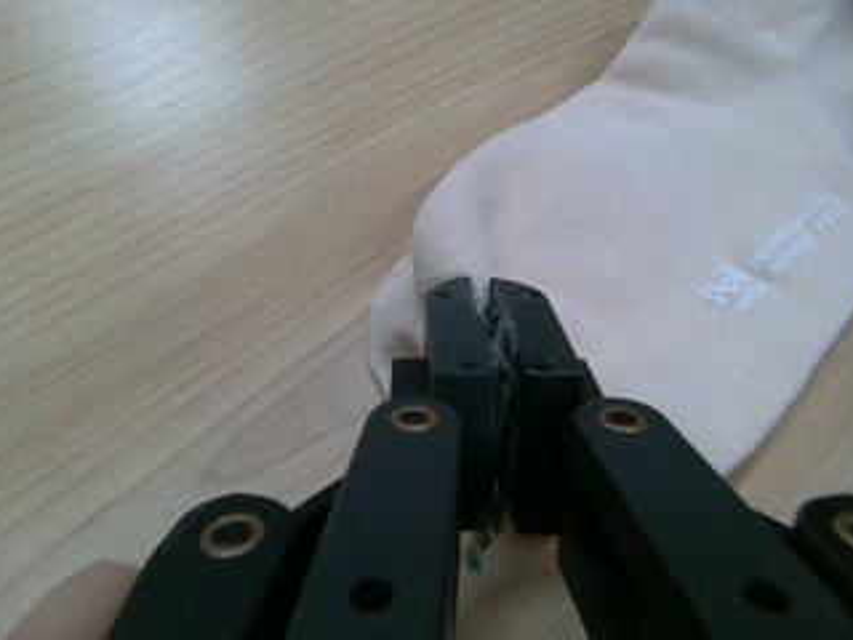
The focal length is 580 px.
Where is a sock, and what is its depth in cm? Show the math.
Pixel: (699, 204)
Edge pixels: (545, 115), (835, 338)
Span in the image = √((835 - 545)² + (338 - 115)²) = 366 px
True span ≈ 8.7 cm
Depth = focal length · true span / span in the image = 580 · 8.7 / 366 = 13.8 cm
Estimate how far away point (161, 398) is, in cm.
11.2
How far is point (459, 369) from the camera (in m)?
0.078
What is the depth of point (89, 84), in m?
0.155
